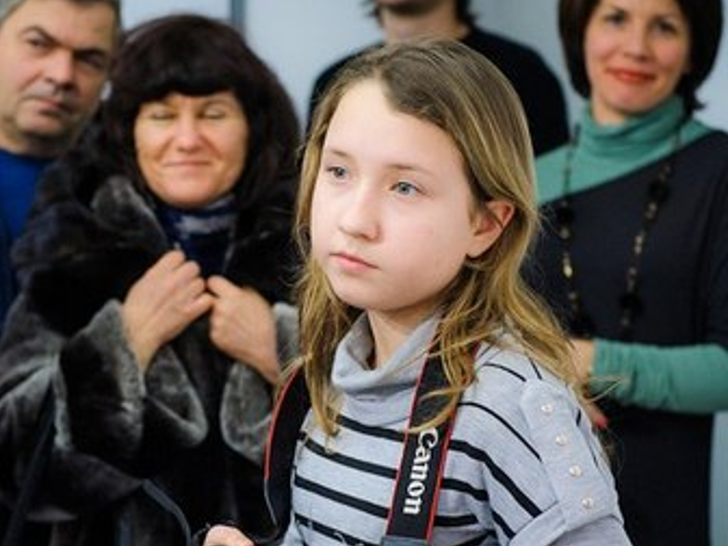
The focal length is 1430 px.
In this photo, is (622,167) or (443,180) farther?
(622,167)

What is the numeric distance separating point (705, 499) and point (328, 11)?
1.12 meters

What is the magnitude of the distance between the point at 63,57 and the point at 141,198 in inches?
14.9

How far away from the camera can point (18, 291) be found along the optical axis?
2.53 m

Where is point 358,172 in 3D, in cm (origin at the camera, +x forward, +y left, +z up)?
(150, 1, 10)

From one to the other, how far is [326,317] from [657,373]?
0.90 metres

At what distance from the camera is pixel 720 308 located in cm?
245

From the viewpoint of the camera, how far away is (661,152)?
2.51 metres

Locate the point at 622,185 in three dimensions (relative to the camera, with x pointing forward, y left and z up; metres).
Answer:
(2.50, -0.44, 0.15)

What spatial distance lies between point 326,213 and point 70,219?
0.98 meters

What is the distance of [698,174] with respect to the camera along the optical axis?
2.49 meters

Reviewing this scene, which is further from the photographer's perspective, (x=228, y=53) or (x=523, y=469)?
(x=228, y=53)

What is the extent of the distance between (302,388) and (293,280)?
2.36 ft

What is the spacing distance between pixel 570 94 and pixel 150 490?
1.12m

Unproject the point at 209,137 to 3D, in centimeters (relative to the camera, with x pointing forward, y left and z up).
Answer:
(232, 25, 22)

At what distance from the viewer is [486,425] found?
57.0 inches

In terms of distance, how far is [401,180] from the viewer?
1492mm

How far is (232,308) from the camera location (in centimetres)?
234

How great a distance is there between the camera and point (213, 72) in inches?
91.2

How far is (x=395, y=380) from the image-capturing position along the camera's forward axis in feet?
5.03
